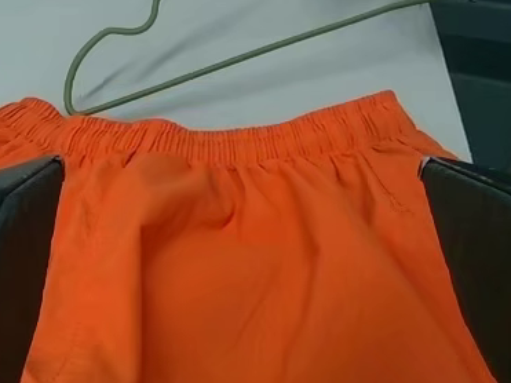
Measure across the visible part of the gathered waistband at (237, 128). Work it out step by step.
Actual size ≈ 21.1 cm
Edges: (20, 133), (414, 125)
Size in the image = sqrt((414 - 20)^2 + (133 - 125)^2) = 394 px
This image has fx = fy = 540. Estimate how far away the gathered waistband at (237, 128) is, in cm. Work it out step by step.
Distance = focal length * actual size / size in the image = 540 * 21.1 / 394 = 28.9 cm
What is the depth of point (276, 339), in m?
0.20
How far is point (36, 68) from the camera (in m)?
0.38
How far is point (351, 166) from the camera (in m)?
0.26
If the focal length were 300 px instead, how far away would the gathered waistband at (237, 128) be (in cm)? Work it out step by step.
Distance = focal length * actual size / size in the image = 300 * 21.1 / 394 = 16.1 cm
